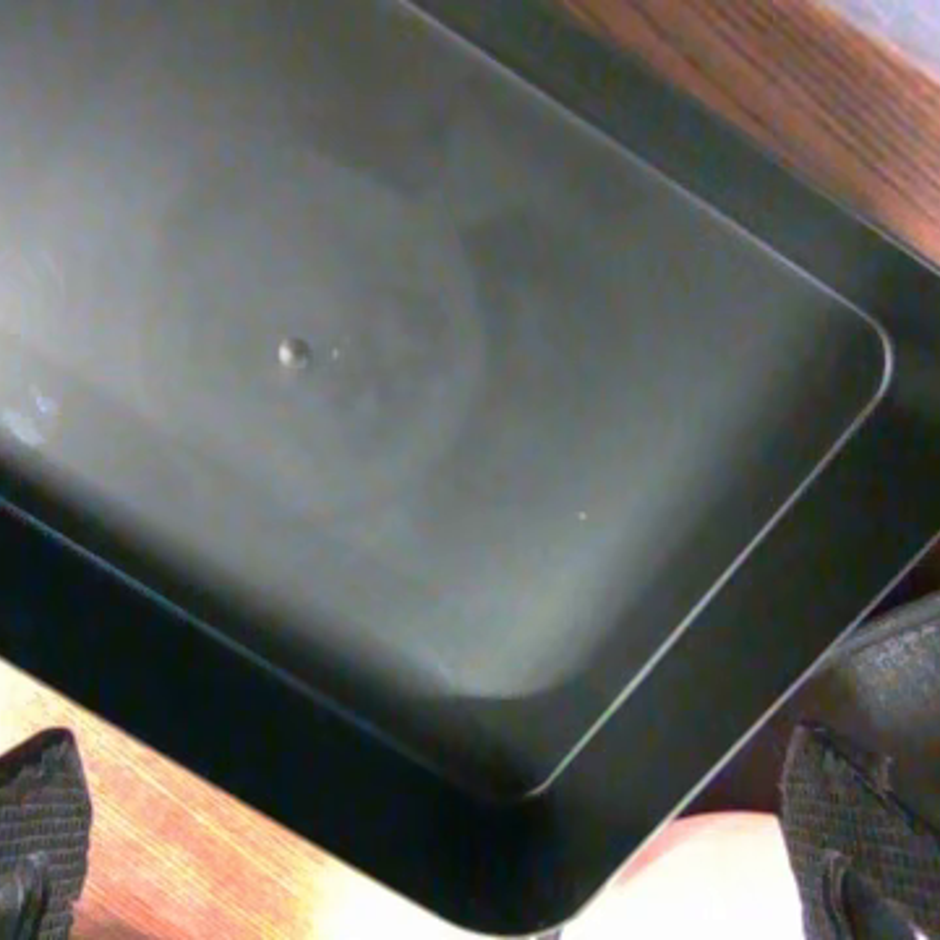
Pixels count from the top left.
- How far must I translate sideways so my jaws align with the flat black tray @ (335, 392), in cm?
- 3cm to the left
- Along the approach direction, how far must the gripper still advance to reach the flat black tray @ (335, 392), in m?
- 0.14m
